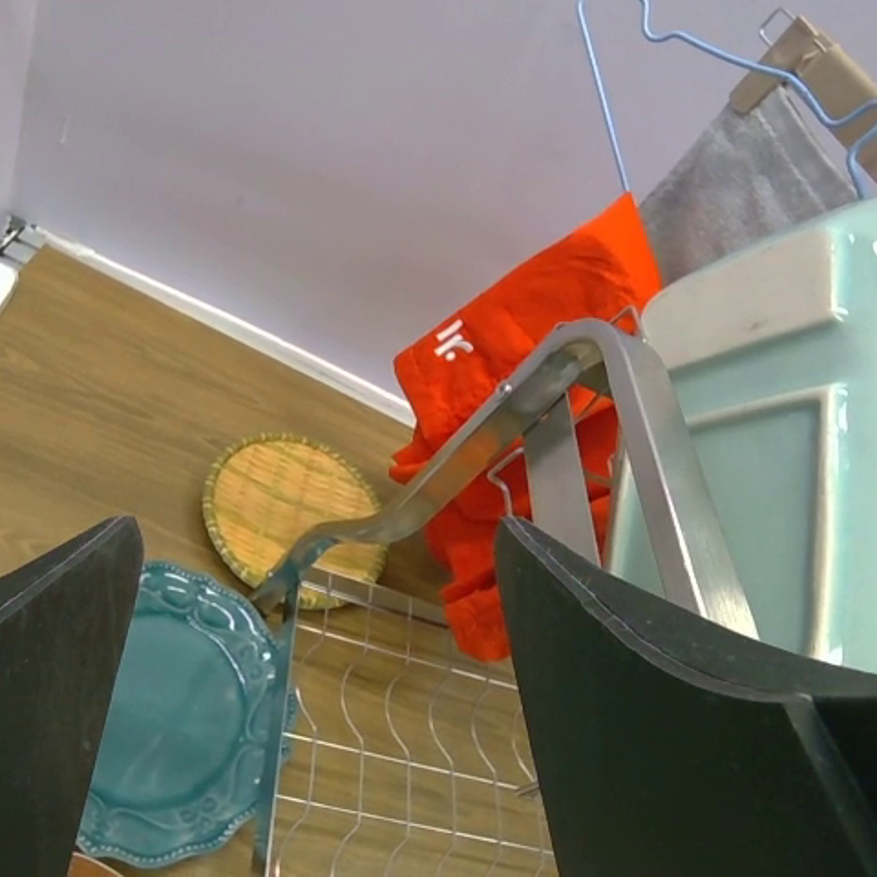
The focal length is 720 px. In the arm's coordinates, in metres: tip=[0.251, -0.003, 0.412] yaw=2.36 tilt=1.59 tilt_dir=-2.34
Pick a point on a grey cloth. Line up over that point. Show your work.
Grey cloth: at (755, 174)
Where the gripper would land: (31, 874)
Gap right in the image ≈ 0.283 m
Gap up in the image ≈ 0.339 m
Image right, in the arm's axes = (cos(yaw), sin(yaw)) = (cos(2.36), sin(2.36)) = (-0.710, 0.704)
Image up, in the arm's axes = (-sin(yaw), cos(yaw)) = (-0.704, -0.710)
Move = gap right × image right + gap up × image up = 0.283 × (-0.710, 0.704) + 0.339 × (-0.704, -0.710) = (-0.440, -0.041) m
Goal = tip + move = (0.251, -0.003) + (-0.440, -0.041) = (-0.189, -0.044) m
Length of the move = √((-0.440)² + (-0.041)²) = 0.442 m
Lined up to begin with (within 0.02 m)? 0.442 ≥ 0.02, so no
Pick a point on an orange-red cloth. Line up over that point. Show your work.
Orange-red cloth: at (598, 273)
Where the gripper would land: (31, 874)
Gap right in the image ≈ 0.233 m
Gap up in the image ≈ 0.322 m
Image right, in the arm's axes = (cos(yaw), sin(yaw)) = (cos(2.36), sin(2.36)) = (-0.710, 0.704)
Image up, in the arm's axes = (-sin(yaw), cos(yaw)) = (-0.704, -0.710)
Move = gap right × image right + gap up × image up = 0.233 × (-0.710, 0.704) + 0.322 × (-0.704, -0.710) = (-0.392, -0.065) m
Goal = tip + move = (0.251, -0.003) + (-0.392, -0.065) = (-0.141, -0.068) m
Length of the move = √((-0.392)² + (-0.065)²) = 0.397 m
Lined up to begin with (within 0.02 m)? 0.397 ≥ 0.02, so no
